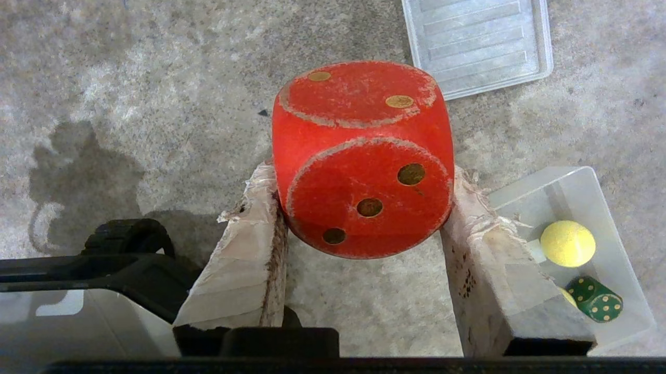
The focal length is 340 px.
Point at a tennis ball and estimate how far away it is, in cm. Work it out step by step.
Position in the image: (566, 243)
Edges: (556, 264), (578, 223)
Size in pixels = sqrt((578 - 556)^2 + (264 - 223)^2) = 47 px
Actual size: about 6.6 cm
Depth = focal length * actual size / size in pixels = 340 * 6.6 / 47 = 47.7 cm
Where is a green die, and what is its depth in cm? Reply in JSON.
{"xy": [595, 298], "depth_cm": 47.2}
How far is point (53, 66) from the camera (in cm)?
50.0
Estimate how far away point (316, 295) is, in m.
0.552
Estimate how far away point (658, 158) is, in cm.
47.8
